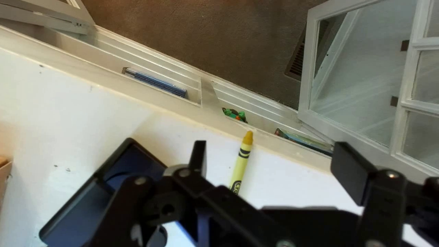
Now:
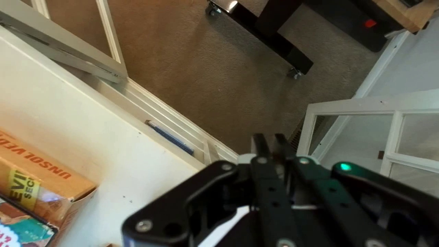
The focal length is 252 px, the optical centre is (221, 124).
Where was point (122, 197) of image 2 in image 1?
[54, 166]
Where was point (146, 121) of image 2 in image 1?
[124, 68]
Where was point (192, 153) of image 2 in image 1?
[185, 94]
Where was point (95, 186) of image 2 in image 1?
[6, 160]
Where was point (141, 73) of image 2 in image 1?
[109, 17]
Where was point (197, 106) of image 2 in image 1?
[183, 42]
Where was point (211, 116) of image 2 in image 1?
[200, 50]
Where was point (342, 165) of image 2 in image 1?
on the gripper
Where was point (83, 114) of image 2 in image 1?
out of view
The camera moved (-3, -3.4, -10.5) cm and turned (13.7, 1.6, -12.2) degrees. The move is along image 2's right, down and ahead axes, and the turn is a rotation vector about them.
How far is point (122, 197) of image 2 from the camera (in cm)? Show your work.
In image 1: (54, 166)
Lens distortion: small
Without the rotation = (54, 166) rotated by (-13.7, -1.6, 12.2) degrees = (22, 192)
Parallax in x = 22 - 122 = -100 px
Pixels from centre = 22 - 221 = -199 px
Depth = (focal length · move right - pixels from centre · move ahead) / parallax = (252 · (-3) - (-199) · (-10.5)) / (-100) = (-756 - 2089.5) / (-100) = -2845.5 / (-100) = 28.5 cm
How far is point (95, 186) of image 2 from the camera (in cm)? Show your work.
In image 1: (6, 160)
Lens distortion: small
Without the rotation = (6, 160) rotated by (-13.7, -1.6, 12.2) degrees = (-26, 174)
Parallax in x = -26 - 95 = -121 px
Pixels from centre = -26 - 221 = -247 px
Depth = (focal length · move right - pixels from centre · move ahead) / parallax = (252 · (-3) - (-247) · (-10.5)) / (-121) = (-756 - 2593.5) / (-121) = -3349.5 / (-121) = 27.7 cm
